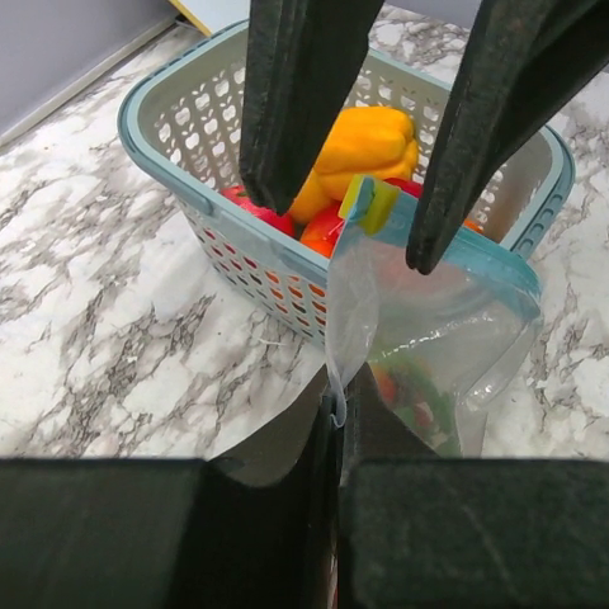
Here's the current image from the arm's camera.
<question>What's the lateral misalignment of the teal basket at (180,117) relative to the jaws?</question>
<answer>About 13.8 centimeters to the left.</answer>
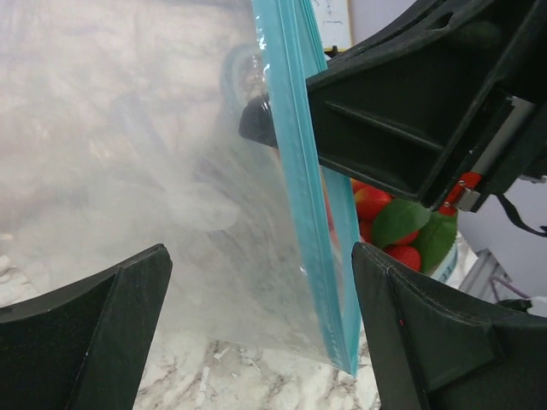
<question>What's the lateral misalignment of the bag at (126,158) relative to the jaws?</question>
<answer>About 16.9 centimeters to the left.</answer>
